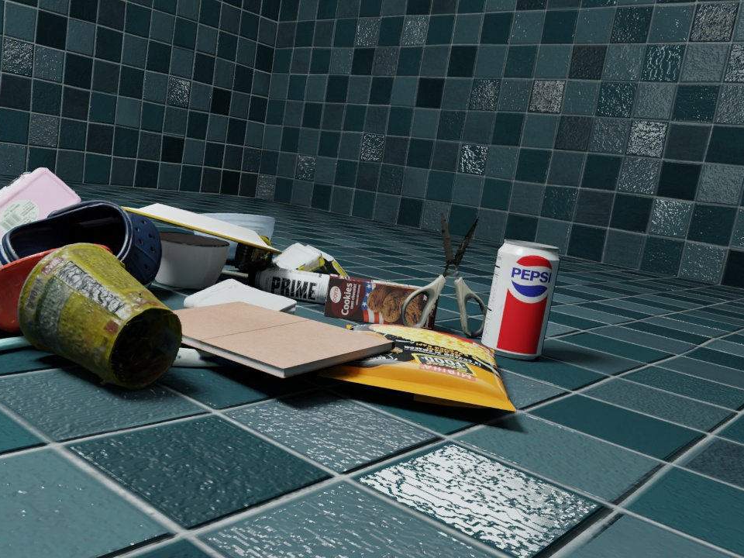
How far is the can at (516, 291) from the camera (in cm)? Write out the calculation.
Endpoints: (532, 242), (510, 357)
Physical size ≈ 13.9 cm
Apparent size = √((532 − 510)² + (357 − 242)²) = 117 px
Focal length ≈ 710 px
Depth = focal length × physical size ÷ apparent size = 710 × 13.9 ÷ 117 = 84.4 cm
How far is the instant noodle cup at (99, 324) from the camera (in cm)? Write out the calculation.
Endpoints: (27, 277), (178, 350)
Physical size ≈ 13.4 cm
Apparent size = √((178 − 27)² + (350 − 277)²) = 168 px
Depth = focal length × physical size ÷ apparent size = 710 × 13.4 ÷ 168 = 56.6 cm
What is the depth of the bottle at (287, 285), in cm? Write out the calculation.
Endpoints: (253, 280), (328, 290)
Physical size ≈ 10.6 cm
Apparent size = √((328 − 253)² + (290 − 280)²) = 76 px
Depth = focal length × physical size ÷ apparent size = 710 × 10.6 ÷ 76 = 99.0 cm
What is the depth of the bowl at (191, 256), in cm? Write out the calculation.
Endpoints: (161, 260), (225, 260)
Physical size ≈ 9.1 cm
Apparent size = 225 − 161 = 64 px
Depth = focal length × physical size ÷ apparent size = 710 × 9.1 ÷ 64 = 101.0 cm
